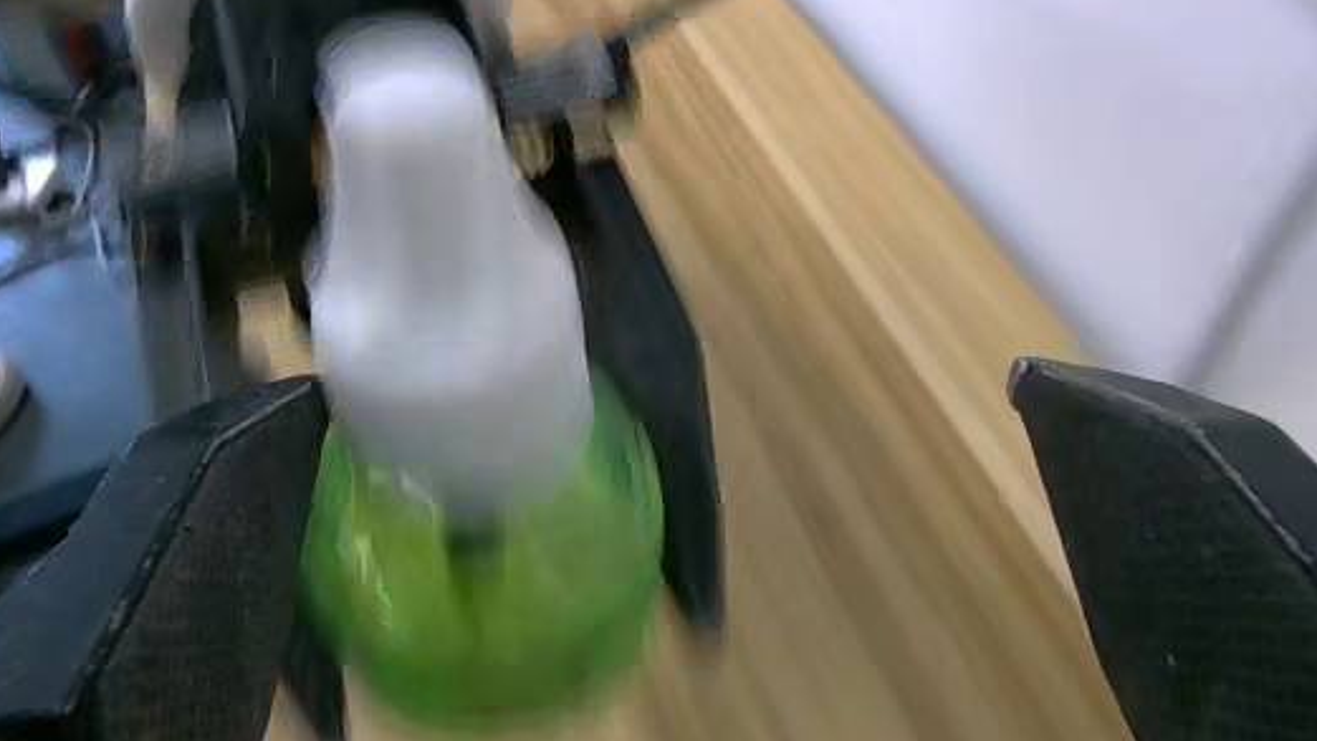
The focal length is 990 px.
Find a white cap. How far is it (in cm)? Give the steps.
Pixel: (451, 357)
Opposite edges: (314, 281), (564, 250)
Apparent size = sqrt((564 - 314)**2 + (281 - 250)**2) = 252 px
Actual size ~ 2.8 cm
Distance from the camera = focal length * actual size / apparent size = 990 * 2.8 / 252 = 11.0 cm
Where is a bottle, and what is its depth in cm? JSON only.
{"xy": [484, 529], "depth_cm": 11.2}
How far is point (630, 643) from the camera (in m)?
0.119
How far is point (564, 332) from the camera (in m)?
0.111
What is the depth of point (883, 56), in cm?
40.6
